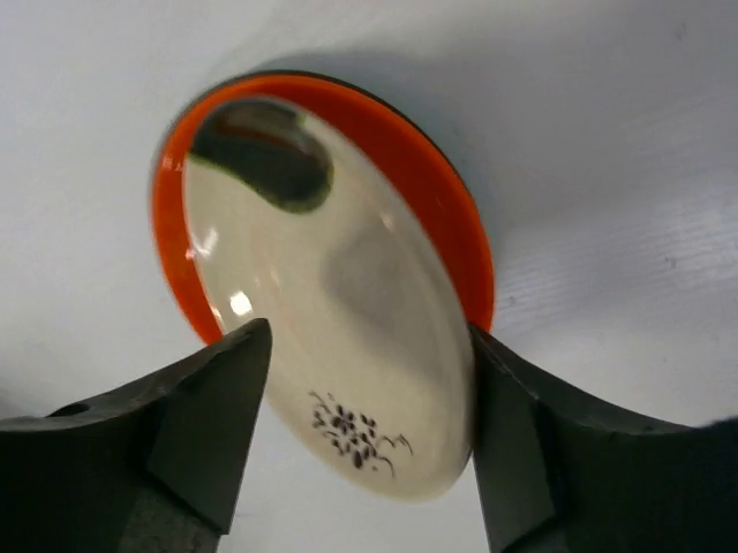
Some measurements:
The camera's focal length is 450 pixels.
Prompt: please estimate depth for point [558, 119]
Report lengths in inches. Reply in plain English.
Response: Point [558, 119] sits 5.7 inches from the camera.

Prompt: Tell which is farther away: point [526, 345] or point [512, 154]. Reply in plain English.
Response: Looking at point [526, 345] and point [512, 154], the one further back is point [526, 345].

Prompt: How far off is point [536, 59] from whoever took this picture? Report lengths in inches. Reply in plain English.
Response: Point [536, 59] is at a depth of 5.5 inches.

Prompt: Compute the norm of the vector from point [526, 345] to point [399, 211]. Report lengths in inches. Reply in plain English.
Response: Measured point to point, point [526, 345] and point [399, 211] are 3.9 inches apart.

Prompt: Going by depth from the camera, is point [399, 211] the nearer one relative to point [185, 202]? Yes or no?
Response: Yes

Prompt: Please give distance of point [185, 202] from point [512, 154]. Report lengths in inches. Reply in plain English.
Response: Between point [185, 202] and point [512, 154], the distance is 4.9 inches.

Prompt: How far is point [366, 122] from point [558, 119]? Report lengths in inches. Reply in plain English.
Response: The distance separating point [366, 122] and point [558, 119] is roughly 2.5 inches.

